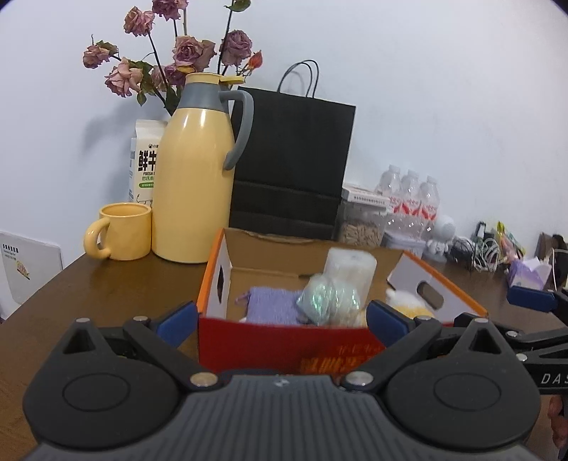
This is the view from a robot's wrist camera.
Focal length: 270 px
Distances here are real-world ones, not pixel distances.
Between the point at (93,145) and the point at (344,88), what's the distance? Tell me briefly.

About 27.1 in, straight-line.

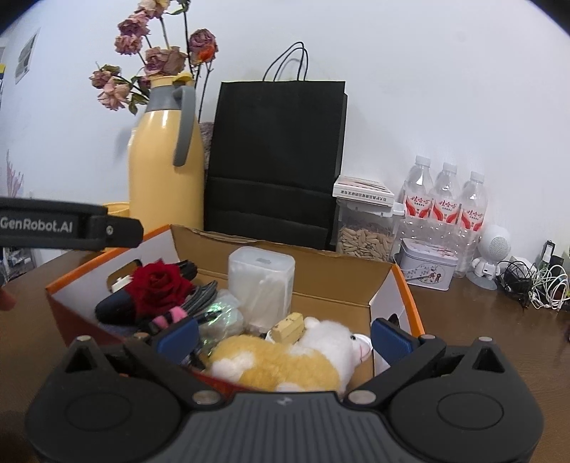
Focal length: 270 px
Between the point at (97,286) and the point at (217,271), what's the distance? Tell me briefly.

About 7.0 in, straight-line.

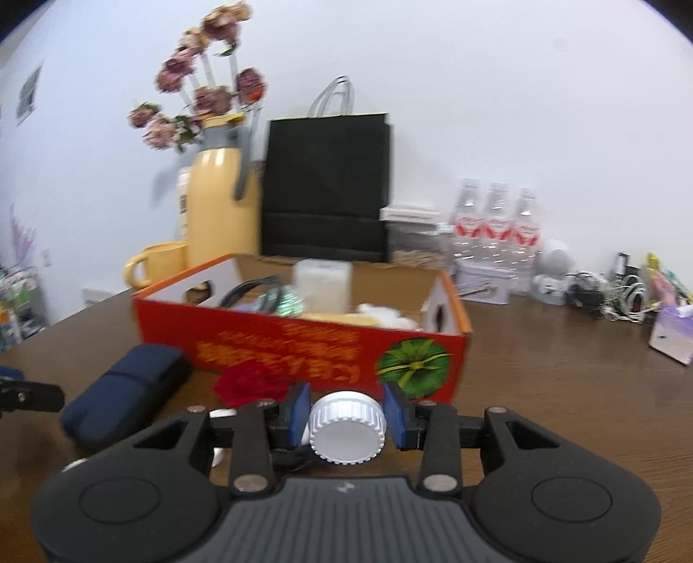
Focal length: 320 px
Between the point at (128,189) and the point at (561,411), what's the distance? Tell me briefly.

About 46.5 in, straight-line.

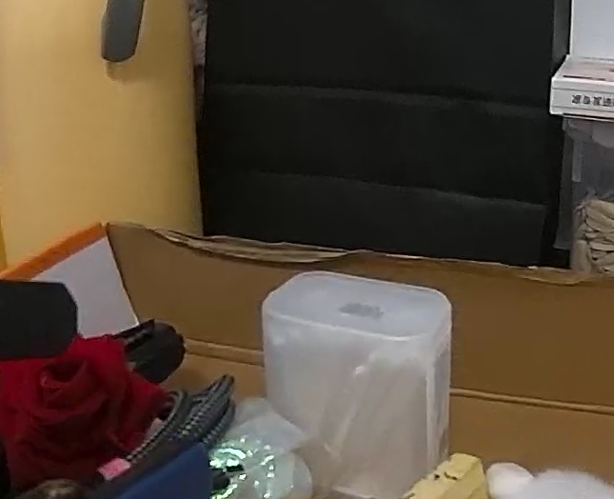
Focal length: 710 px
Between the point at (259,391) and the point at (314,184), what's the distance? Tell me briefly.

About 7.5 in, straight-line.

